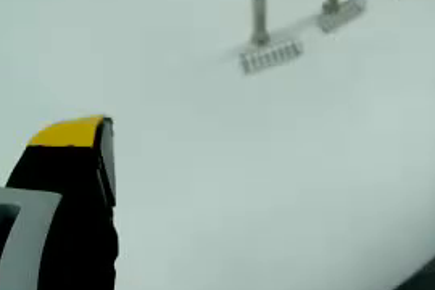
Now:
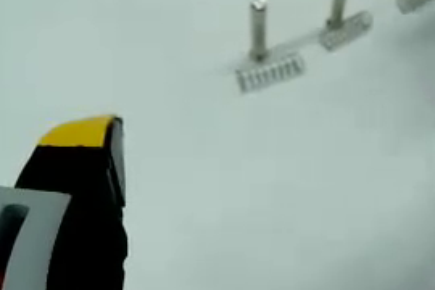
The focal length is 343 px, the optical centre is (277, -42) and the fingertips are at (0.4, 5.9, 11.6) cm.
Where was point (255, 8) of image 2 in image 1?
out of view
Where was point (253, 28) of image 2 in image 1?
[254, 14]
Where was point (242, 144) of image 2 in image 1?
[247, 124]
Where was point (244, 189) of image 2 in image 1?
[249, 167]
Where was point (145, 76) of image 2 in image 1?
[152, 65]
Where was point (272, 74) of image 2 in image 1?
[273, 57]
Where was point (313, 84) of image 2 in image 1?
[312, 67]
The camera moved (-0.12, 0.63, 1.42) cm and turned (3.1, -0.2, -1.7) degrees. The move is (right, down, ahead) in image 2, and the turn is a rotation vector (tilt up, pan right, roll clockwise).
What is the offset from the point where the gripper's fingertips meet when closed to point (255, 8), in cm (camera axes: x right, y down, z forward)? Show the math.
Same point in image 1: out of view, so can't triangulate
Depth by eye ≈ 24.5 cm
Right of the camera = (x - centre x) * depth / focal length = (255 - 277) * 24.5 / 343 = -1.6 cm
Down from the camera = (y - centre y) * depth / focal length = (8 - (-42)) * 24.5 / 343 = 3.6 cm
From the fingertips = (right, down, depth) - fingertips = (-1.6, 3.6, 24.5) - (0.4, 5.9, 11.6) = (-2.0, -2.3, 12.9) cm
If I closed now, would that point be between the fingertips? no
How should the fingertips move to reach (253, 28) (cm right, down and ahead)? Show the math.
Same point in image 1: (254, 14)
Lens distortion: small
Corrected for the turn = (254, 14) rotated by (-3.1, 0.2, 1.7) degrees = (253, 33)
Shift in y = 33 - 28 = 5 px, too small to triangulate
Depth by eye ≈ 25.4 cm
Right of the camera = (x - centre x) * depth / focal length = (253 - 277) * 25.4 / 343 = -1.8 cm
Down from the camera = (y - centre y) * depth / focal length = (28 - (-42)) * 25.4 / 343 = 5.2 cm
From the fingertips = (right, down, depth) - fingertips = (-1.8, 5.2, 25.4) - (0.4, 5.9, 11.6) = (-2.2, -0.7, 13.8) cm
If I closed now, would that point be between the fingertips? no
